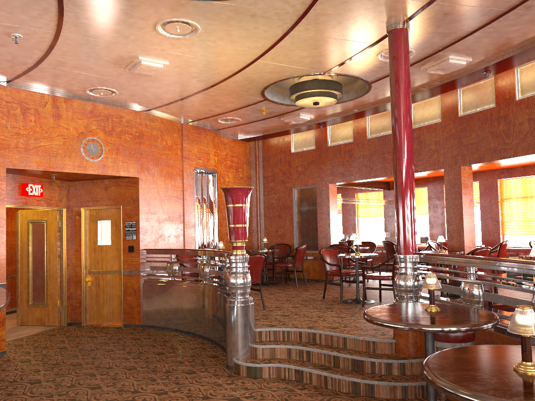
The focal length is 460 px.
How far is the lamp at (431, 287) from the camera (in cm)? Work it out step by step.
Endpoints: (431, 272), (431, 312)
Real size ~ 27.4 cm
Apparent size = 312 - 272 = 40 px
Depth = focal length * real size / apparent size = 460 * 27.4 / 40 = 315.1 cm
